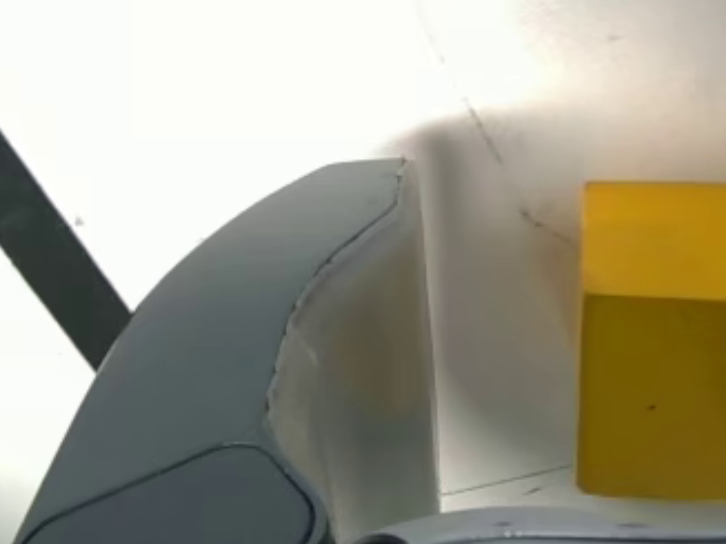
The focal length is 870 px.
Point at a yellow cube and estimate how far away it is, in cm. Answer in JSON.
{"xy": [718, 345], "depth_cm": 12.7}
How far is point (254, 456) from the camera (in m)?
0.074
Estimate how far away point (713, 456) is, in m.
0.136
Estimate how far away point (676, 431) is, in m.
0.135
